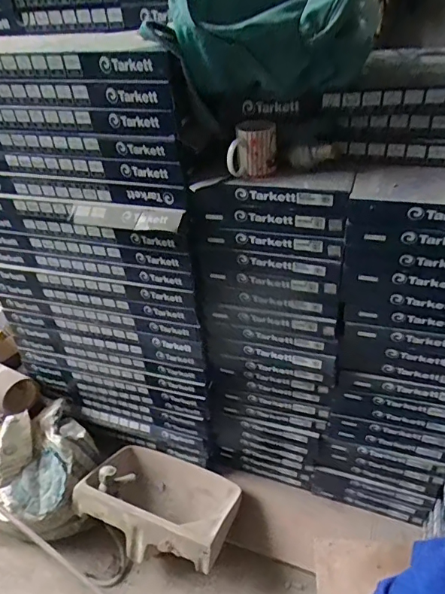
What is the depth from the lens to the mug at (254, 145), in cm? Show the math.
Edge pixels: (251, 120), (251, 178)
True size across the line of sight ~ 11.3 cm
Apparent size = 178 - 120 = 58 px
Focal length ~ 470 px
Depth = focal length * true size / apparent size = 470 * 11.3 / 58 = 91.6 cm
